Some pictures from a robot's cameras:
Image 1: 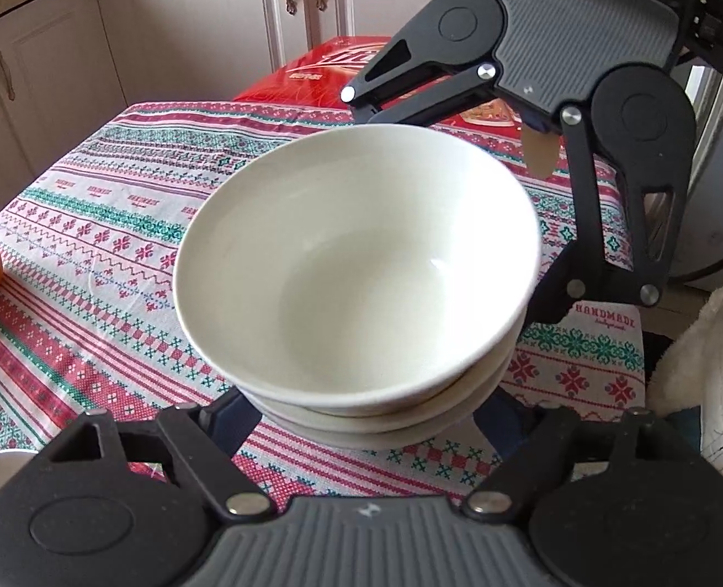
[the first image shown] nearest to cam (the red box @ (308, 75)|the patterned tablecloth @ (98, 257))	The patterned tablecloth.
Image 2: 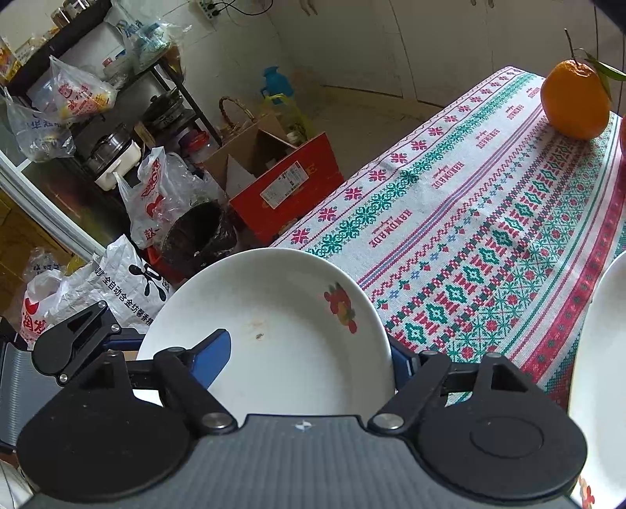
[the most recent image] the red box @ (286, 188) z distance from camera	744 mm.
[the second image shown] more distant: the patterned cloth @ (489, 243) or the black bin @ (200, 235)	The black bin.
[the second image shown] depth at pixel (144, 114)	1108 mm.
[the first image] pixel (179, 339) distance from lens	219 mm.
